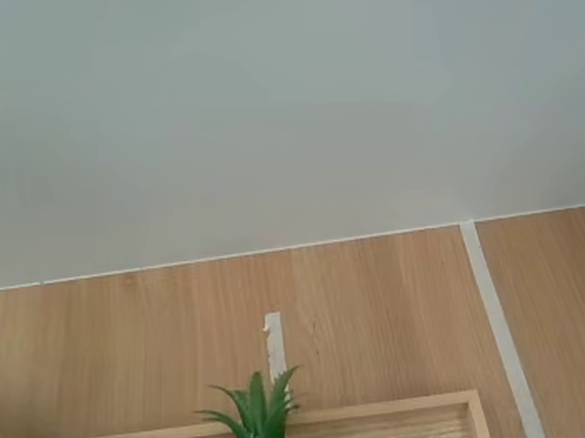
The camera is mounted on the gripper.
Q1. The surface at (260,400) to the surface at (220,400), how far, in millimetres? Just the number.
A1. 72

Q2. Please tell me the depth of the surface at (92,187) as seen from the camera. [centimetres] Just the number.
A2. 44.0

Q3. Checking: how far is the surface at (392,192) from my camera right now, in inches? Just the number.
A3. 18.8

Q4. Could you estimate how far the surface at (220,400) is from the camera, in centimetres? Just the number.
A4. 44.7

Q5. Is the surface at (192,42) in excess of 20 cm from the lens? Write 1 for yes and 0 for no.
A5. 1

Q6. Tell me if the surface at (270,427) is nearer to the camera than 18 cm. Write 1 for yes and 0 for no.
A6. 0

